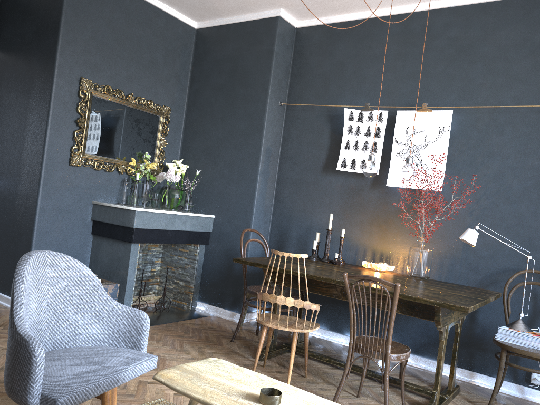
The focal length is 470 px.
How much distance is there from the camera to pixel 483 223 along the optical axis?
3586 mm

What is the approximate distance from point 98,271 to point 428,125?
3129 mm

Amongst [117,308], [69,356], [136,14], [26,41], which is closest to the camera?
[69,356]

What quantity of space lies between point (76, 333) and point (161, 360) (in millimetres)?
1220

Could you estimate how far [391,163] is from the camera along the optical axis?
12.9 feet

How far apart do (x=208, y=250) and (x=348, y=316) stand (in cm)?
155

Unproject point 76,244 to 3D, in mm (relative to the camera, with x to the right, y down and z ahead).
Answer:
(-1730, 313, 4185)

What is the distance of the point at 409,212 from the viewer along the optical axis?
392cm

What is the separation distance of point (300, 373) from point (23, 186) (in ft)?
9.11

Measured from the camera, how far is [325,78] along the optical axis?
4.47m

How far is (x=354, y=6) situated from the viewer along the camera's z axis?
417cm

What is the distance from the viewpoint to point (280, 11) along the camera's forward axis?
444 centimetres

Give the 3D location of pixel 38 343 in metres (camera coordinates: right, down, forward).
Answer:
(-0.76, 0.44, 1.54)

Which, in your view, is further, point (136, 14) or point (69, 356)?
point (136, 14)

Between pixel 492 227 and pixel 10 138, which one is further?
pixel 10 138

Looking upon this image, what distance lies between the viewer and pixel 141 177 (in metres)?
4.70

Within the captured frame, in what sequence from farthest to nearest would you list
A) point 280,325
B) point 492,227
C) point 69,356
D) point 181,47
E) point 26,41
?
1. point 181,47
2. point 26,41
3. point 492,227
4. point 280,325
5. point 69,356

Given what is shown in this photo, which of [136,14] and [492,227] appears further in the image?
[136,14]

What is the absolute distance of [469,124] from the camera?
3698mm

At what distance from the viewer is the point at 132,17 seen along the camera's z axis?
4407 millimetres

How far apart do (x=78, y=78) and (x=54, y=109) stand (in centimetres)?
37

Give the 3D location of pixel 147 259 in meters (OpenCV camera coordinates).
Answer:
(-1.26, 0.51, 4.82)

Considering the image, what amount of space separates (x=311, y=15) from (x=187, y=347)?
3.22 m
